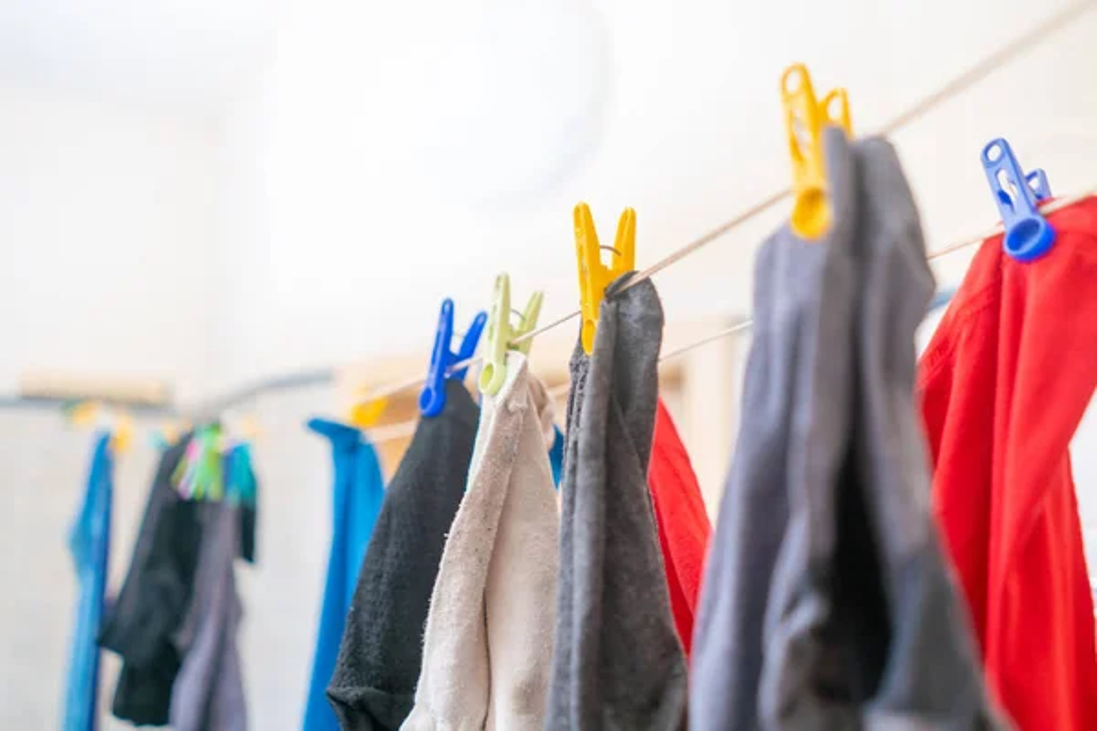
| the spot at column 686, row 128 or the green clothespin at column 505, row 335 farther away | the spot at column 686, row 128 |
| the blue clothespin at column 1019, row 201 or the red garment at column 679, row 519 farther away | the red garment |
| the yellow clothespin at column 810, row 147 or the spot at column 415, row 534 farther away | the spot at column 415, row 534 |
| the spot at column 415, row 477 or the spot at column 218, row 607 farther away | the spot at column 218, row 607 |
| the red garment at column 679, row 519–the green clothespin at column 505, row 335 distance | 162 millimeters |
